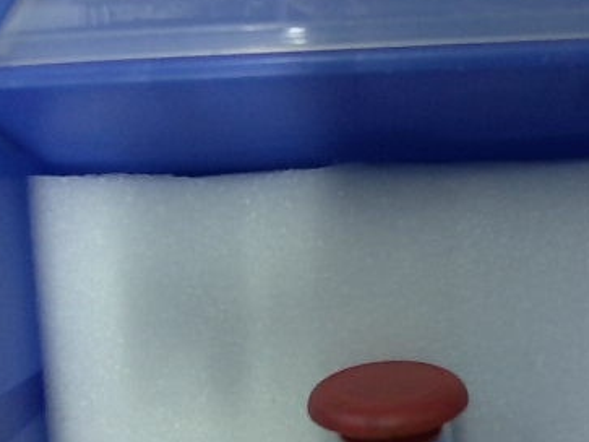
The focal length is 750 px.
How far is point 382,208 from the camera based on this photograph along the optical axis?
197mm

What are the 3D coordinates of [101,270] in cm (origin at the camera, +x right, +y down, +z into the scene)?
(-5.1, 1.3, 20.2)

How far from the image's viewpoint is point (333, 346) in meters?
0.20

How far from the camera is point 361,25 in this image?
0.16m

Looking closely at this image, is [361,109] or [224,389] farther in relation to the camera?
[224,389]

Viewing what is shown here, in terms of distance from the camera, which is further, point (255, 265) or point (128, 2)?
point (255, 265)

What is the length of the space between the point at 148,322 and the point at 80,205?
0.116ft

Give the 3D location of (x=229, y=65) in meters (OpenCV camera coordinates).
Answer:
(-0.014, -0.033, 0.161)

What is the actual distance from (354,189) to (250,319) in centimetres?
4.4

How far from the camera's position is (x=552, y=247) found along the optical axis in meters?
0.19

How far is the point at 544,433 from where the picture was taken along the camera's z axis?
19.8cm

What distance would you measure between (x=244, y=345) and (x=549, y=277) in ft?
0.27

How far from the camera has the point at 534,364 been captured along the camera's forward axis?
0.20 meters

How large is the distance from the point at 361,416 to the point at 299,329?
4.0 centimetres

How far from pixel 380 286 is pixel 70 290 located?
82 mm

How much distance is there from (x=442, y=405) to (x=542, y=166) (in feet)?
0.23

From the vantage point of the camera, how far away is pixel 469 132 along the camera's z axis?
184 millimetres

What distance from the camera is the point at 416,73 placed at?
16.1 centimetres

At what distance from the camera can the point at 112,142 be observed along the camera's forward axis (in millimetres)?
189

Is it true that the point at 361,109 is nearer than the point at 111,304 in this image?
Yes

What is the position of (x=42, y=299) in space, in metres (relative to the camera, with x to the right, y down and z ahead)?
(-0.066, 0.021, 0.203)
